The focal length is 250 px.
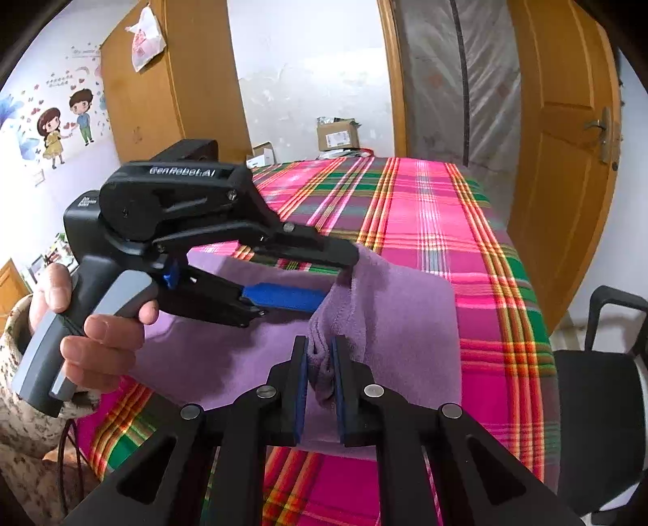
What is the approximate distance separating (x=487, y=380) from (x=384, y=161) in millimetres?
568

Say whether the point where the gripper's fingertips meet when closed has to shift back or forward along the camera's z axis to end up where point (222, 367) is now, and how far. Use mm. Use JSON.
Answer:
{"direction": "forward", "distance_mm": 33}

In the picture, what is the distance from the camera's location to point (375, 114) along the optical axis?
3.768 ft

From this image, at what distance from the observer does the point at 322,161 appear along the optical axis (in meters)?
0.64

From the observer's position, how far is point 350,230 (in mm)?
307

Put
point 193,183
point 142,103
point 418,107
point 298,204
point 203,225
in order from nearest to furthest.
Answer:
point 193,183, point 203,225, point 298,204, point 142,103, point 418,107

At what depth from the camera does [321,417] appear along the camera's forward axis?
0.13 meters

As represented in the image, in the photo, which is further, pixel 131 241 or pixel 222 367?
pixel 222 367

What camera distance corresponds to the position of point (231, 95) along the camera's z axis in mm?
1205

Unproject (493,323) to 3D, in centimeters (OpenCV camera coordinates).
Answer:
(13.8, 3.7, 16.5)

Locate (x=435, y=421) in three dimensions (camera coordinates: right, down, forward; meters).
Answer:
(0.038, 0.048, 0.067)

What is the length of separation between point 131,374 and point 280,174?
56.2cm

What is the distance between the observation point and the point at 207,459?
0.06 m

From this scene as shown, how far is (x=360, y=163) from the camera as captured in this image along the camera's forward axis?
1.878 feet

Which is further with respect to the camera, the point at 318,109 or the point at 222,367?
the point at 318,109

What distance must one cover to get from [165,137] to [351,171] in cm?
117.8

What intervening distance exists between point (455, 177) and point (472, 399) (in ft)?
1.49

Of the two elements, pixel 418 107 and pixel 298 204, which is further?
pixel 418 107

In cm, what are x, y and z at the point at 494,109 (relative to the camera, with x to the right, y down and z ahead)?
(108.9, -107.7, 102.1)

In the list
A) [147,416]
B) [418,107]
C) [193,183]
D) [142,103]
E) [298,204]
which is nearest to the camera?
[193,183]

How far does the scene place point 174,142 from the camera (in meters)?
1.01

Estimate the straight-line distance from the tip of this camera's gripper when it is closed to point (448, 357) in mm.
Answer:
82

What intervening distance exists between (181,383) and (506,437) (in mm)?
227

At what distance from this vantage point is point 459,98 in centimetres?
108.2

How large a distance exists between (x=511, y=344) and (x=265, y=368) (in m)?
0.18

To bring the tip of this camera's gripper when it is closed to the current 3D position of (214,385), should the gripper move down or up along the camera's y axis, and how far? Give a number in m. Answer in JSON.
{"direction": "down", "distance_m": 0.039}

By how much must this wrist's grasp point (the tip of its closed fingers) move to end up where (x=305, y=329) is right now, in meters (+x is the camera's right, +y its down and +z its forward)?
(-0.014, 0.000, 0.047)
